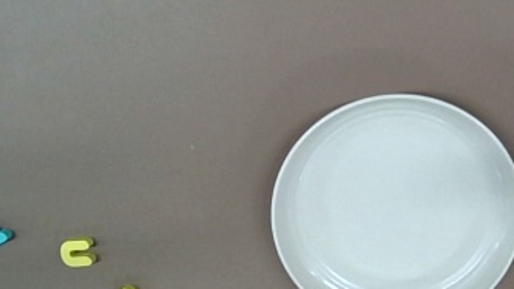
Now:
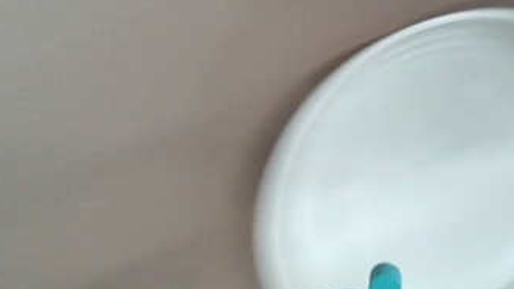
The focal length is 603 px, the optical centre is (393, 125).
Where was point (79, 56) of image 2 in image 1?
[205, 65]
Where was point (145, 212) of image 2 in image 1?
[213, 158]
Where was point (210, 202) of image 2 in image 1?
[249, 164]
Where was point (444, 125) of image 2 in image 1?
[394, 159]
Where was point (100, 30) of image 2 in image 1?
[219, 55]
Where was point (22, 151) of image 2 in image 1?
[162, 106]
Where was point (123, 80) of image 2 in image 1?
[223, 83]
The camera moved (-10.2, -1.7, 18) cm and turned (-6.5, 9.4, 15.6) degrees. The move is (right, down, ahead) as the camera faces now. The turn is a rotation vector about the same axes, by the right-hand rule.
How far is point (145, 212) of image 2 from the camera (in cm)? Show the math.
In image 1: (213, 158)
Lens distortion: small
Without the rotation = (213, 158) rotated by (6.5, -9.4, -15.6) degrees = (108, 154)
Disparity in y = 154 - 212 = -58 px
Pixels from centre = 154 - 125 = 29 px
Depth = (focal length * move down - pixels from centre * move ahead) / disparity = (603 * (-1.7) - 29 * 18) / (-58) = (-1025.1 - 522) / (-58) = -1547.1 / (-58) = 26.7 cm
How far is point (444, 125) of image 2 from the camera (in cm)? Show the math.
In image 1: (394, 159)
Lens distortion: small
Without the rotation = (394, 159) rotated by (6.5, -9.4, -15.6) degrees = (295, 103)
Disparity in x = 295 - 444 = -149 px
Pixels from centre = 295 - 393 = -98 px
Depth = (focal length * move right - pixels from centre * move ahead) / disparity = (603 * (-10.2) - (-98) * 18) / (-149) = (-6150.6 - (-1764)) / (-149) = -4386.6 / (-149) = 29.4 cm
